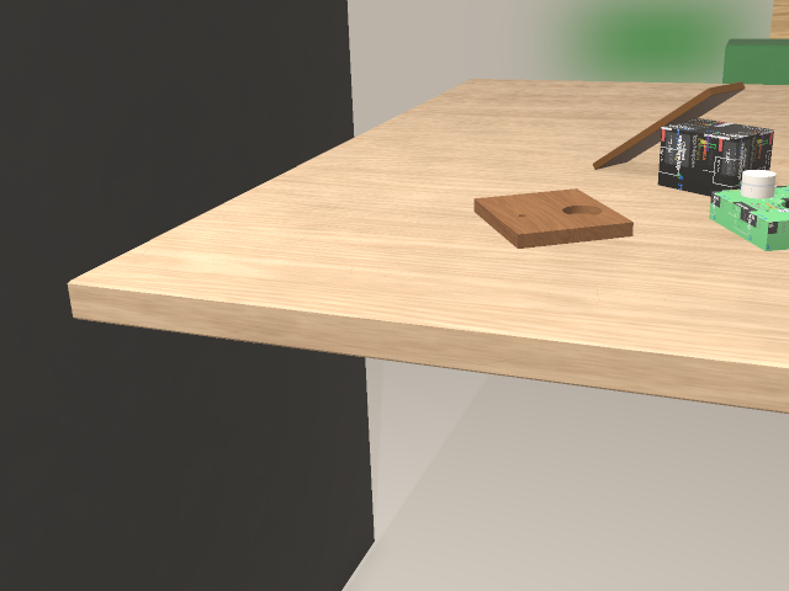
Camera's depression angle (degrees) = 21
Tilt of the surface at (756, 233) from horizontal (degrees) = 90
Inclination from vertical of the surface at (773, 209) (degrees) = 90
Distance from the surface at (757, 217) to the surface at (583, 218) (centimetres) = 12.5
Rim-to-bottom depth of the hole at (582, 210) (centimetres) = 0.7
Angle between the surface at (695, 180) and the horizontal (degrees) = 90
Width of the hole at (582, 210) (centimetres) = 3.1
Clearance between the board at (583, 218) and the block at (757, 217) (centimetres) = 7.6
